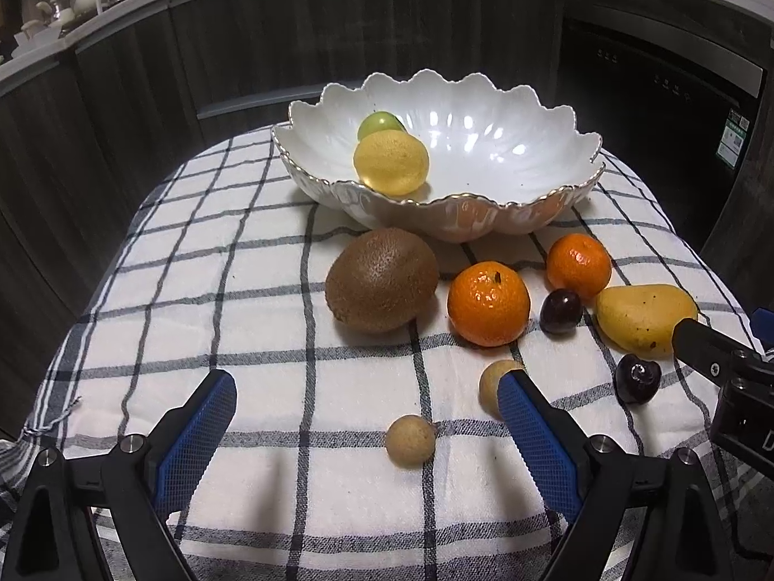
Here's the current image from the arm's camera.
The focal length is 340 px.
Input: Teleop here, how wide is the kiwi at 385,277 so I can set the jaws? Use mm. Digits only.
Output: 60
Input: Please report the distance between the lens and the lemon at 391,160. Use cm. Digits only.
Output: 24.7
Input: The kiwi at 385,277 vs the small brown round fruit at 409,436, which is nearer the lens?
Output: small brown round fruit
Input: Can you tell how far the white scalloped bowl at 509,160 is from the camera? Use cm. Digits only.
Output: 31.8
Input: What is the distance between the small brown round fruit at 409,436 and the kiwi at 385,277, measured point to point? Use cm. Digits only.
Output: 7.7
